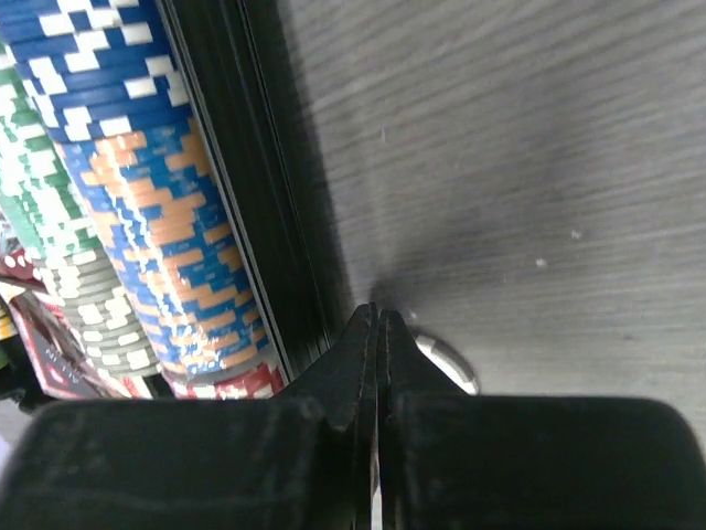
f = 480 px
1. Say the depth of the point at (125, 327).
Along the camera's viewing axis, the point at (125, 327) is 15.8 centimeters out.
2. What is the depth value of the point at (34, 204)?
Along the camera's viewing axis, the point at (34, 204) is 13.7 centimeters out.
3. How far from the point at (583, 69) is the point at (125, 327)?
The point at (125, 327) and the point at (583, 69) are 14.8 centimeters apart.
